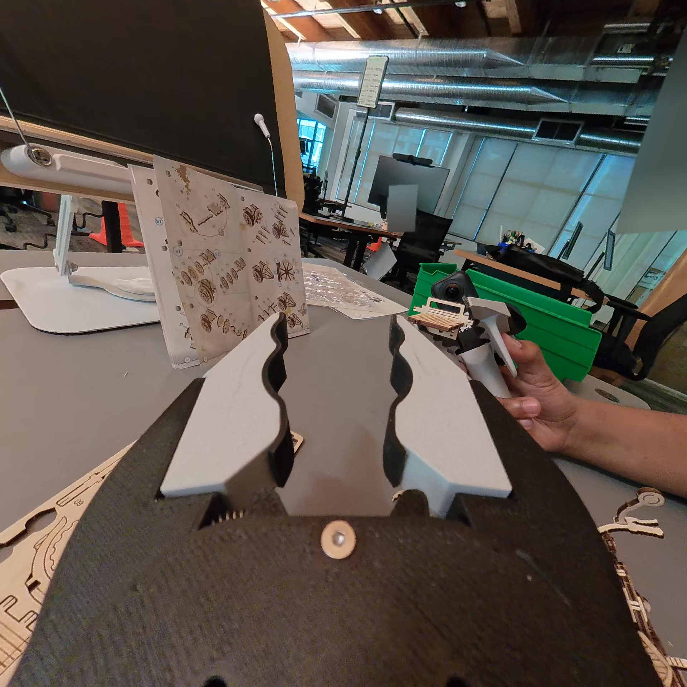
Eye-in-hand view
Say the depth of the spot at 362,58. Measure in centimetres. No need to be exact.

Approximately 446 centimetres

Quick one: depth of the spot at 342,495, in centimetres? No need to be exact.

Approximately 19 centimetres

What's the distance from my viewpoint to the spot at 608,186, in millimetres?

Approximately 4973 millimetres

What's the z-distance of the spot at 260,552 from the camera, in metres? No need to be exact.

Approximately 0.05 metres

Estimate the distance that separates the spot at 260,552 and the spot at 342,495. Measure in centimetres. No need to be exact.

Approximately 16 centimetres

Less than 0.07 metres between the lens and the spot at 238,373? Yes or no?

No

